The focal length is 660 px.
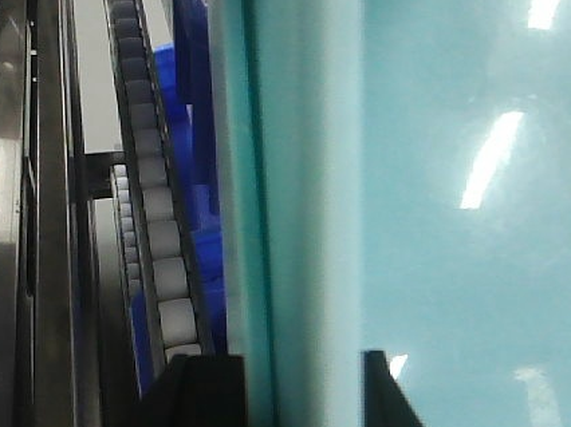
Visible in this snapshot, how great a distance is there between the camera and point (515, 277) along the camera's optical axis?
0.19 metres

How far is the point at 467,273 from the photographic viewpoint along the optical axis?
0.607 ft

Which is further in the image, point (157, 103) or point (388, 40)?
point (157, 103)

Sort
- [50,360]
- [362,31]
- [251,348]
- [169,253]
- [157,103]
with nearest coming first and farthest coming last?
1. [251,348]
2. [362,31]
3. [50,360]
4. [169,253]
5. [157,103]

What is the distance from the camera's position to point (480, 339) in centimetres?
19.0

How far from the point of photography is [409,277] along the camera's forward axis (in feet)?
0.60

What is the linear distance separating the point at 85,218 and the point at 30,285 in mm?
73

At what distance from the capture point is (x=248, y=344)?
0.09 meters

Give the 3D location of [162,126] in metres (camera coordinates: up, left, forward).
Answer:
(0.078, 0.109, 0.585)

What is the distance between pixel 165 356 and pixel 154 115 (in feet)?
0.81

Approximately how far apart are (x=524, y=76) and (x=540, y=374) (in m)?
0.09

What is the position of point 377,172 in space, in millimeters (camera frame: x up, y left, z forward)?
(11, -25, 177)

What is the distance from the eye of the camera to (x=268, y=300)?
0.273ft

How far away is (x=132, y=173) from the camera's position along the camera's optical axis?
55.5 centimetres

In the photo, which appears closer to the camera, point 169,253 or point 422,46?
point 422,46

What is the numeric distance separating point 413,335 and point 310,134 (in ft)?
0.43

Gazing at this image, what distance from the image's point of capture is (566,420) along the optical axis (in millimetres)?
202

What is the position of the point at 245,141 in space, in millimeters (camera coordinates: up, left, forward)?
(10, 6, 92)

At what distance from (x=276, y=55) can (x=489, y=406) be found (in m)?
0.15

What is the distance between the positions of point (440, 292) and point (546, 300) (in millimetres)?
31

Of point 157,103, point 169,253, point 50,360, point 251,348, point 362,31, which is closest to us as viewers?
point 251,348

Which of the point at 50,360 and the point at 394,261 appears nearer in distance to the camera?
the point at 394,261

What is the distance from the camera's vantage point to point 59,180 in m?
0.52
